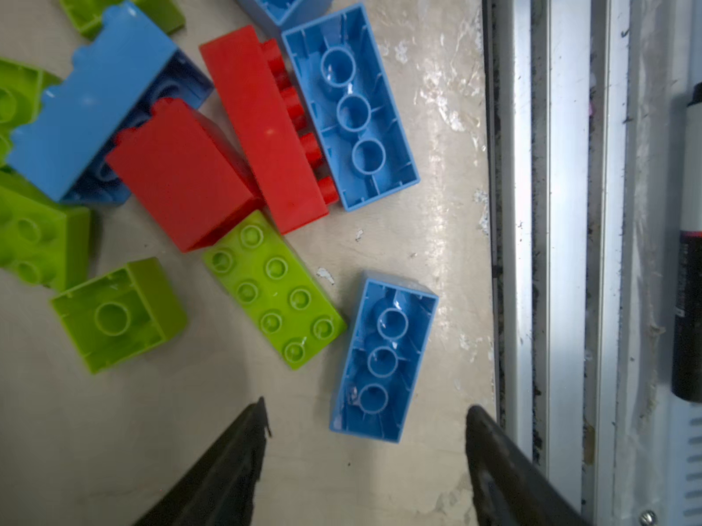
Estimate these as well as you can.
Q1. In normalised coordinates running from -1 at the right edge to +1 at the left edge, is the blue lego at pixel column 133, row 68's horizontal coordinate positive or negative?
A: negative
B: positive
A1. B

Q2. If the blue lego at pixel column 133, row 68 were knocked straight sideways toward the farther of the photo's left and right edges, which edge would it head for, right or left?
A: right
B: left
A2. A

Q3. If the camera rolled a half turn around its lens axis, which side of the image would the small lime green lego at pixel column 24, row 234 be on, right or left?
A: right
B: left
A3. A

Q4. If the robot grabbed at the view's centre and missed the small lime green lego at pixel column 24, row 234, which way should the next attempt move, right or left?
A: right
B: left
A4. B

